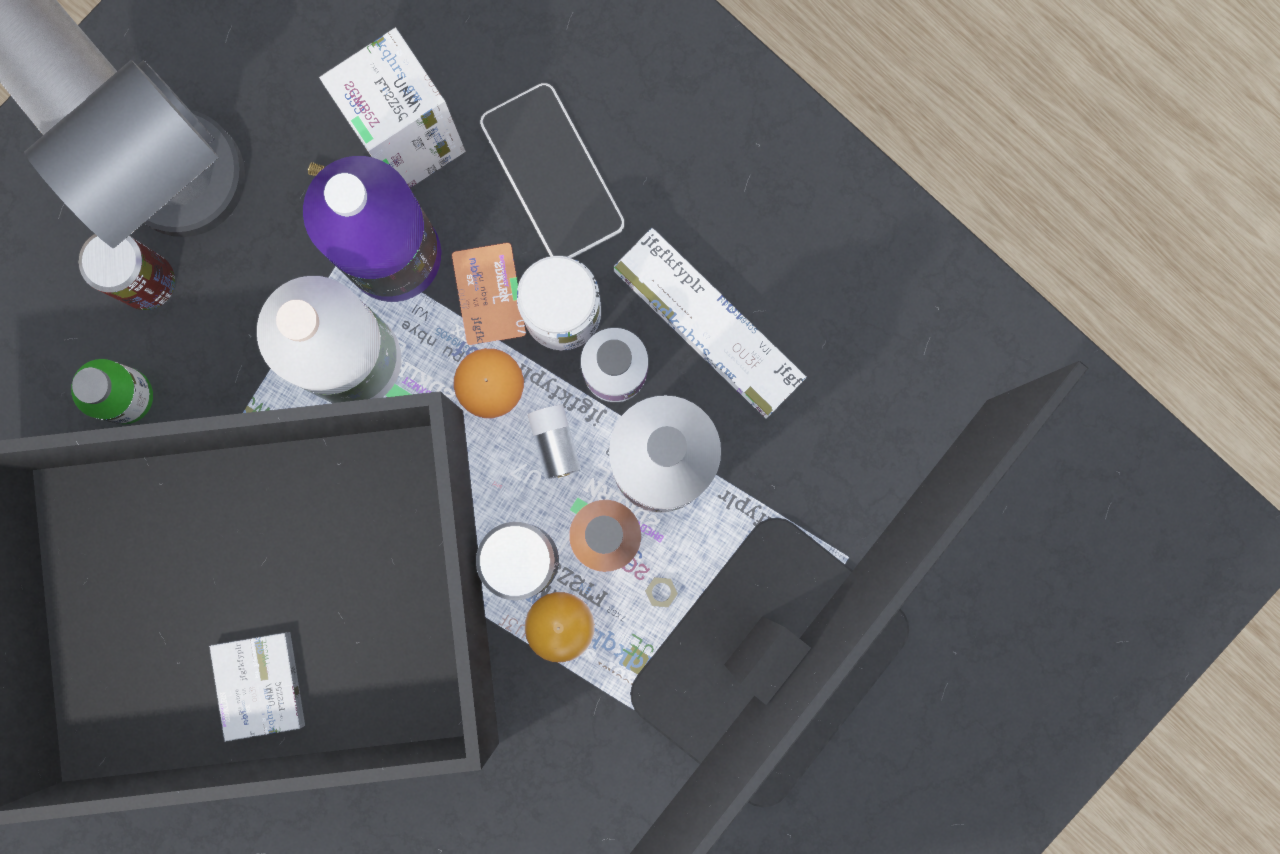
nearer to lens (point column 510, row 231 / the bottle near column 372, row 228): the bottle near column 372, row 228
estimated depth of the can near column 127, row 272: 1.70 m
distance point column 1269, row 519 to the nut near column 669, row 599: 0.55 m
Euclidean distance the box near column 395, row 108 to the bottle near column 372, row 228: 0.12 m
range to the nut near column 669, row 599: 1.80 m
